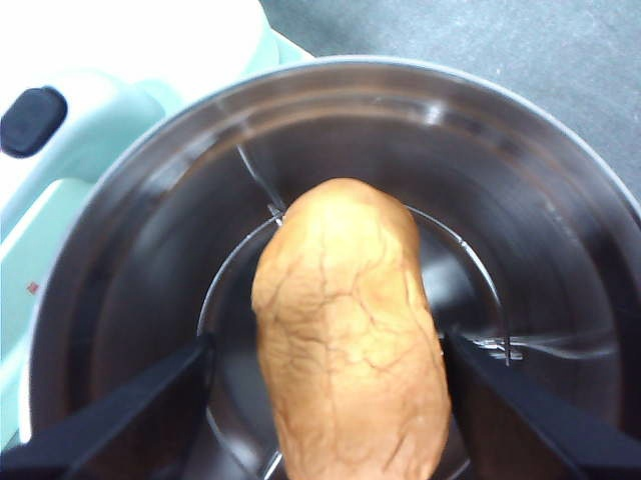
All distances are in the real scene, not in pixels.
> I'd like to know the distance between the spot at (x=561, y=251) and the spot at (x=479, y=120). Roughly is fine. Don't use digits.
four centimetres
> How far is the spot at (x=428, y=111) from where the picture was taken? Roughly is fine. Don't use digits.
twelve centimetres
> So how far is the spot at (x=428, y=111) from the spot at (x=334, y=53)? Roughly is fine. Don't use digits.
eighteen centimetres
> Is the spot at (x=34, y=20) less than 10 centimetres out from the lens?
nope
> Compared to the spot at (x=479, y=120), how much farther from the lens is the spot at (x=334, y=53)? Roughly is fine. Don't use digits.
seventeen centimetres
